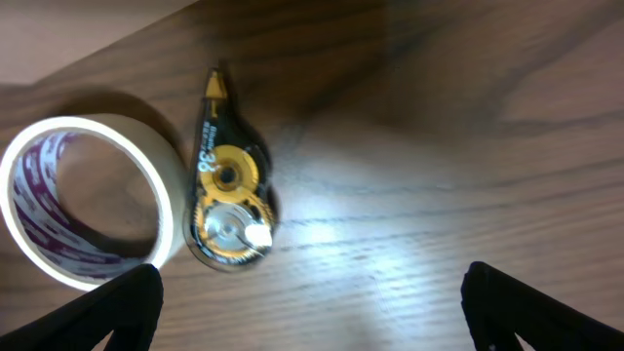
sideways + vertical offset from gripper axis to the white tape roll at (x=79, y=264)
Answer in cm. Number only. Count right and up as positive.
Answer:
(-12.3, -4.3)
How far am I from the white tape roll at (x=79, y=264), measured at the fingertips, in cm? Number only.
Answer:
14.4
